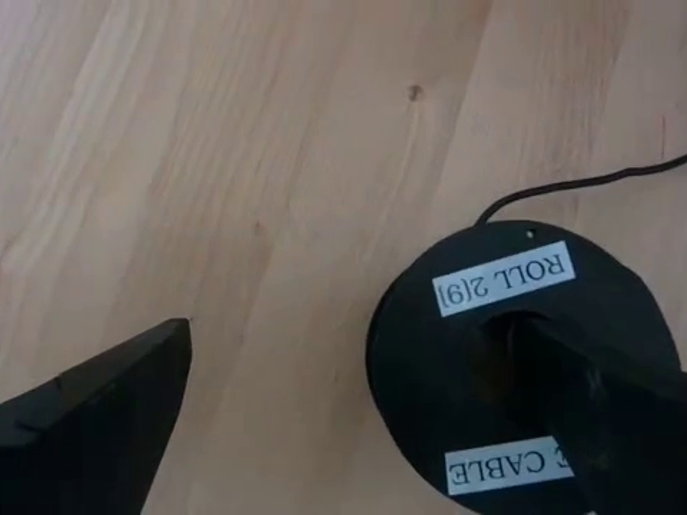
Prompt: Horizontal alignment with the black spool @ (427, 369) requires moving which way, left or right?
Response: Right.

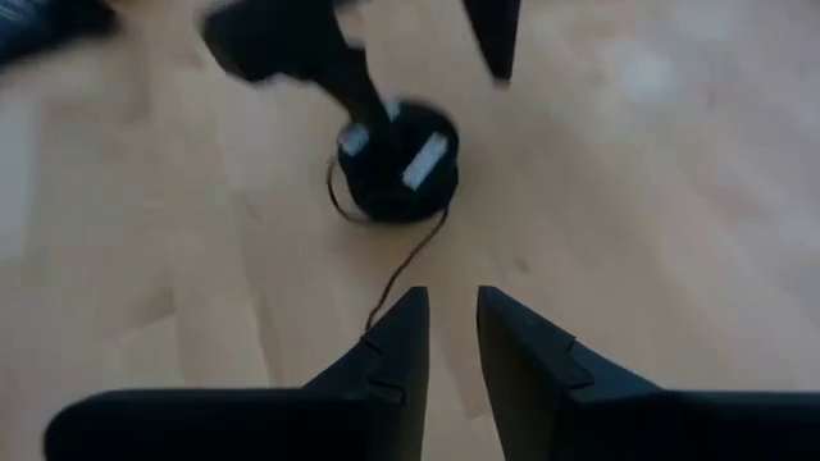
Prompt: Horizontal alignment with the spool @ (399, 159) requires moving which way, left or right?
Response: Left.

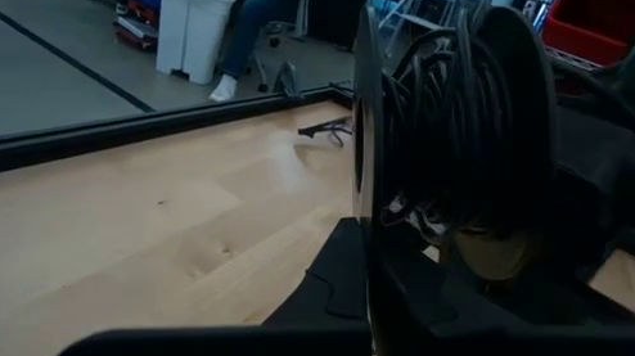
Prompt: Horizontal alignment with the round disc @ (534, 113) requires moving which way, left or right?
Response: Right.

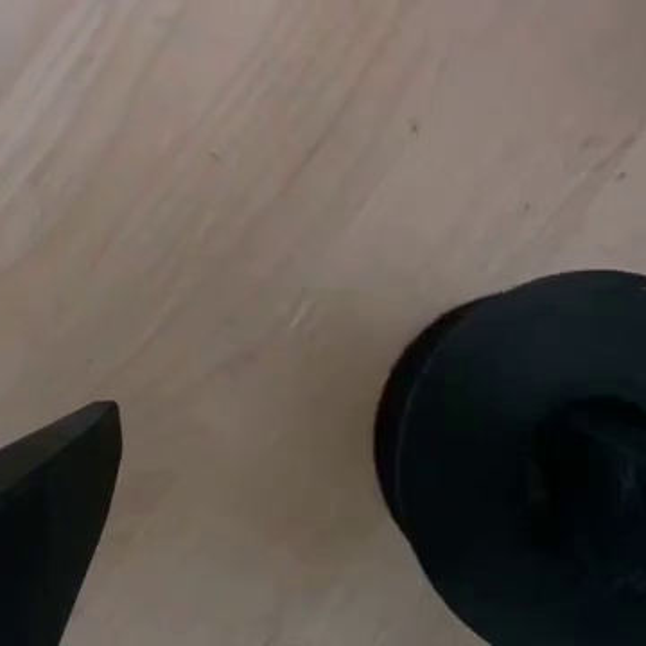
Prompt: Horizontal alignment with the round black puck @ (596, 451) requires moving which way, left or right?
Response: Right.

